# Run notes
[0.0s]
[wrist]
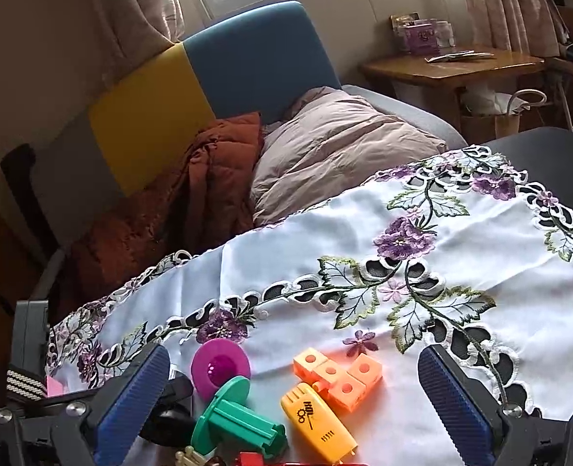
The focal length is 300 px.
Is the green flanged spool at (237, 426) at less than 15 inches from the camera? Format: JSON {"result": true}
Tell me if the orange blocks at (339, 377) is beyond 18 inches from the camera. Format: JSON {"result": false}
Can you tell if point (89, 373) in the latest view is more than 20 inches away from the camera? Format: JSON {"result": false}
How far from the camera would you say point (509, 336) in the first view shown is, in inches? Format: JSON {"result_in": 6.8}
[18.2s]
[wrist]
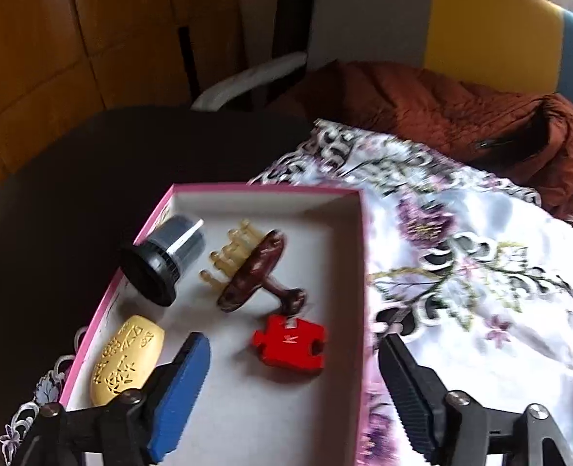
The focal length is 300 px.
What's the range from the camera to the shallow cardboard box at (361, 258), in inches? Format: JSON {"result_in": 8.1}
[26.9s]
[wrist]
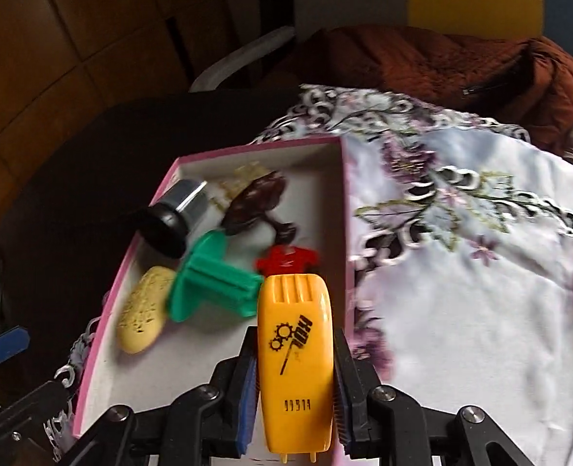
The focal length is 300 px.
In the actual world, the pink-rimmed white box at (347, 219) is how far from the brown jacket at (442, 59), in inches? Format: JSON {"result_in": 21.8}
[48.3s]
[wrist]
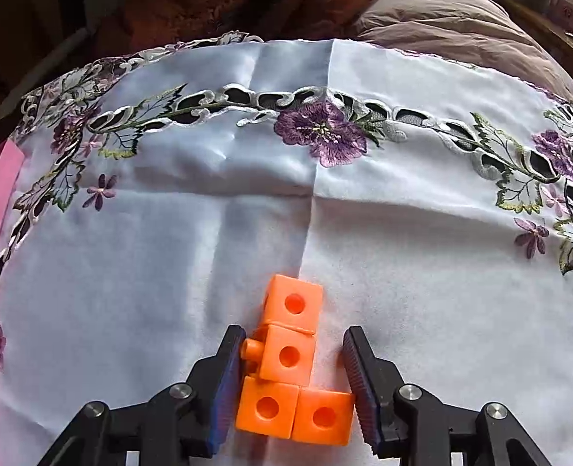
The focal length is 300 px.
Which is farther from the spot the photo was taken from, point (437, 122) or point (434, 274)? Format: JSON {"result": "point (437, 122)"}
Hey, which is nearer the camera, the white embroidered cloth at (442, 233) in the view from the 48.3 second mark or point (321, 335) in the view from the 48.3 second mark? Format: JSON {"result": "point (321, 335) in the view from the 48.3 second mark"}
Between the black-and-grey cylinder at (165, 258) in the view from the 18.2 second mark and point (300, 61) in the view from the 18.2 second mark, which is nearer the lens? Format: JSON {"result": "black-and-grey cylinder at (165, 258) in the view from the 18.2 second mark"}
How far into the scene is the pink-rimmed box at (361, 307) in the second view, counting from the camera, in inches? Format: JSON {"result_in": 7.1}
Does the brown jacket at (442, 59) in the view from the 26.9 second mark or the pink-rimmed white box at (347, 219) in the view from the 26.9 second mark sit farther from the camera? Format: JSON {"result": "brown jacket"}
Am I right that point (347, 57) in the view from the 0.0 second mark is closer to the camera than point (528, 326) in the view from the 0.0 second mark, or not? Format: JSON {"result": false}
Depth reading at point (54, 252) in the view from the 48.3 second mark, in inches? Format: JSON {"result_in": 5.7}
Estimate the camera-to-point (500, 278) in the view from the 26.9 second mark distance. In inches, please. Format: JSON {"result_in": 7.3}
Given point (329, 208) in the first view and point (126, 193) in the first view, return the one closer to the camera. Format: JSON {"result": "point (329, 208) in the first view"}
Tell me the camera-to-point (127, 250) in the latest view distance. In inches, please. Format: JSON {"result_in": 5.6}
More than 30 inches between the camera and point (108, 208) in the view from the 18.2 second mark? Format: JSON {"result": false}
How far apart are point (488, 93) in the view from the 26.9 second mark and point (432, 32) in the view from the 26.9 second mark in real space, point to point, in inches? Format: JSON {"result_in": 10.6}
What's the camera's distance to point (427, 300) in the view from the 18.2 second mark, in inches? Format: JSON {"result_in": 8.0}
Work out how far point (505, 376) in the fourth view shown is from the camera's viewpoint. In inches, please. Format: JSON {"result_in": 3.9}
